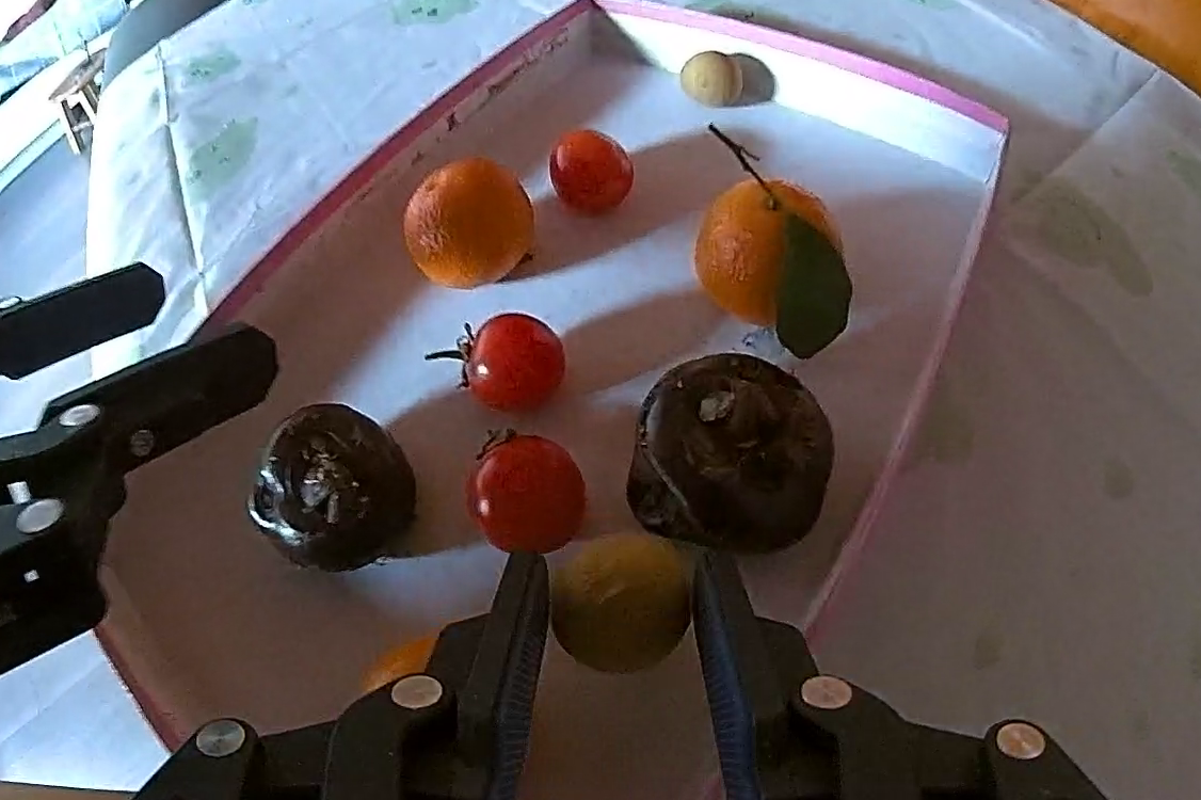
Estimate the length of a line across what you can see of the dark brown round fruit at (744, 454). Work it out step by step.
Real span ≈ 4.5 cm
Endpoints: (638, 433), (830, 471)
Apparent span = √((830 - 638)² + (471 - 433)²) = 196 px
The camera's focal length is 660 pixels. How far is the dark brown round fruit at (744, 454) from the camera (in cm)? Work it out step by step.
Depth = focal length · real span / apparent span = 660 · 4.5 / 196 = 15.2 cm
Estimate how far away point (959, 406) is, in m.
0.172
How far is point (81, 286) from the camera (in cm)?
12.9
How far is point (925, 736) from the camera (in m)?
0.070
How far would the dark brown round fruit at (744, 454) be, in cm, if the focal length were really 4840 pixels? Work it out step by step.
Depth = focal length · real span / apparent span = 4840 · 4.5 / 196 = 111.1 cm
